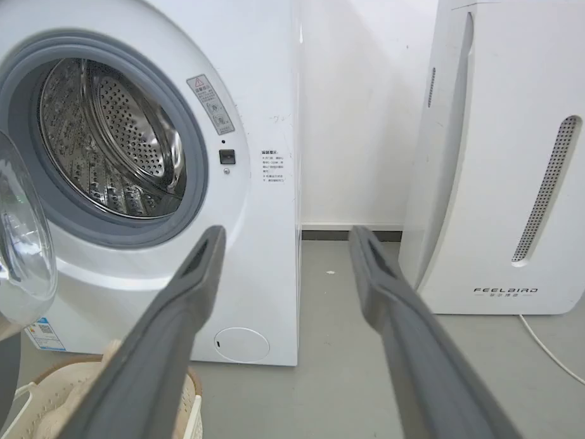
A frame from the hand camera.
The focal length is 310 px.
What is the distance between the camera and the spot at [104, 264], in m? Number only. -> 0.566
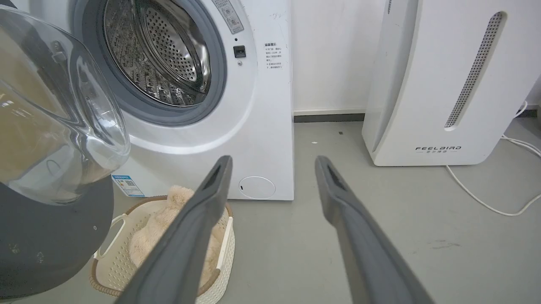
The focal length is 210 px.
What is the distance between the camera and the spot at [278, 97], in m? Number only. -> 0.444
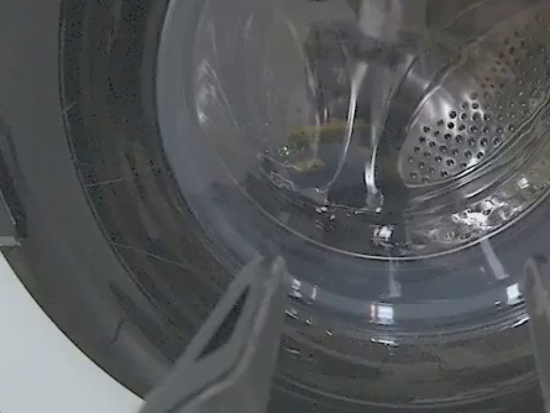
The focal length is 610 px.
What is the distance between the camera and the spot at [41, 241], in m? Number only. -> 0.374
